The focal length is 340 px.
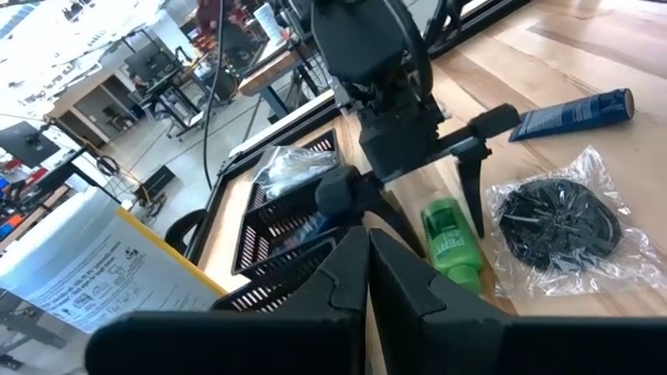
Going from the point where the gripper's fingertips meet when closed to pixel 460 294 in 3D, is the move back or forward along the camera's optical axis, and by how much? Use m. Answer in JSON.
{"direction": "back", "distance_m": 0.046}

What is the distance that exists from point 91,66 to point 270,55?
3970 mm

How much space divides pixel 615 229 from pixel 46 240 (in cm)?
43.8

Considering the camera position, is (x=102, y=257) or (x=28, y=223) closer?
(x=102, y=257)

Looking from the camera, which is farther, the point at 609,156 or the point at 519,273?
the point at 609,156

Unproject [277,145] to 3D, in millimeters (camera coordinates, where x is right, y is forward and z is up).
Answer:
(-126, 735, 98)

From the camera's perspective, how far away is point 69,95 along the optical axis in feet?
14.41

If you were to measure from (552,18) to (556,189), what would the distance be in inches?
14.53

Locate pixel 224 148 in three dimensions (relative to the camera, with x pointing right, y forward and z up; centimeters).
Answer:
(-129.9, 394.3, 48.9)

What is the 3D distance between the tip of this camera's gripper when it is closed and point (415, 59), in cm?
16.5

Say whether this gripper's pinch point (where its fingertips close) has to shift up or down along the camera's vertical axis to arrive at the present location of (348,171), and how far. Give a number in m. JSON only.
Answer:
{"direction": "up", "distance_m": 0.037}

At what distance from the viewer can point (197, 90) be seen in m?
5.26

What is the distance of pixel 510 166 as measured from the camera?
0.34m

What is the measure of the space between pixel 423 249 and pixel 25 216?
3.82 metres

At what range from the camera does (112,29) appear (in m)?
4.44

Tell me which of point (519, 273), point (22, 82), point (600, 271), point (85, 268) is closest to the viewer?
point (600, 271)

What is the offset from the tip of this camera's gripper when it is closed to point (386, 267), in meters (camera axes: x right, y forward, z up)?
(0.001, -0.032, 0.001)

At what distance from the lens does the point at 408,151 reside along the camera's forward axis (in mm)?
254

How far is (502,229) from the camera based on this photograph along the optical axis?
0.963 ft

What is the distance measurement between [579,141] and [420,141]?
18.3 centimetres

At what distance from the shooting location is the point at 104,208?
11.96 inches

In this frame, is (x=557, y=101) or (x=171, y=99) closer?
(x=557, y=101)

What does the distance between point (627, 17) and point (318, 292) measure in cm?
55.0

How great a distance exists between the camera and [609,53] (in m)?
0.38

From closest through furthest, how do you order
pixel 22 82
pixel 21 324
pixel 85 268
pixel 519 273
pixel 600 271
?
pixel 600 271 → pixel 519 273 → pixel 85 268 → pixel 21 324 → pixel 22 82

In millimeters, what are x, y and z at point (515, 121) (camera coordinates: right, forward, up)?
(144, 269, 55)

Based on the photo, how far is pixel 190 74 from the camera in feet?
16.72
